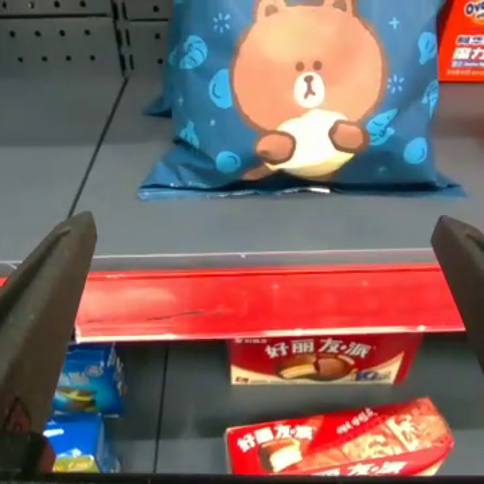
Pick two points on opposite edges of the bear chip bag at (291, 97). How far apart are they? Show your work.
Real size ≈ 15.6 cm
Opposite edges: (175, 99), (437, 95)
Size in pixels = √((437 − 175)² + (99 − 95)²) = 262 px
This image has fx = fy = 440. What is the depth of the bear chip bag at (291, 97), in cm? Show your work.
Distance from the camera = focal length × real size / size in pixels = 440 × 15.6 / 262 = 26.2 cm
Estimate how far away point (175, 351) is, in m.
0.67
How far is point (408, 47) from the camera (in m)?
0.24
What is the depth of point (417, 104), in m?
0.26
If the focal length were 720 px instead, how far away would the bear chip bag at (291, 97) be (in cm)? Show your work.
Distance from the camera = focal length × real size / size in pixels = 720 × 15.6 / 262 = 42.9 cm
